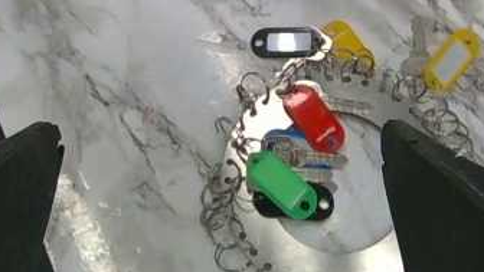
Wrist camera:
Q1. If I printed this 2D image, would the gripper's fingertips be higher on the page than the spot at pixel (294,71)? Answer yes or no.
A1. No.

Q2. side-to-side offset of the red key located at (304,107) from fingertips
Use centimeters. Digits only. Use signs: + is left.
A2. -4.8

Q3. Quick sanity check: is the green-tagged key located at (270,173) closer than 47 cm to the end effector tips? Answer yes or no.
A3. Yes.

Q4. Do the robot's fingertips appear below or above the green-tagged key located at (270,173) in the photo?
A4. Above.

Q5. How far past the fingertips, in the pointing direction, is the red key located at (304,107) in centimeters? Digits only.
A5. 12.6

